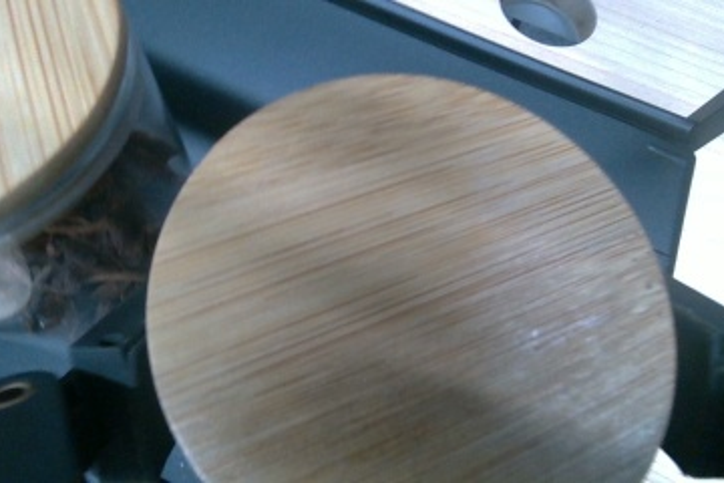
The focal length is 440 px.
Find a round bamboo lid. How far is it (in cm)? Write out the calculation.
Pixel: (413, 292)
Edges: (151, 278), (662, 278)
Span in pixels = 662 - 151 = 511 px
Actual span ~ 6.6 cm
Depth = focal length * actual span / span in pixels = 440 * 6.6 / 511 = 5.7 cm
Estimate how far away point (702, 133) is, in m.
0.171
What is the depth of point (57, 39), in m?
0.063
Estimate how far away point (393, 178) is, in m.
0.063
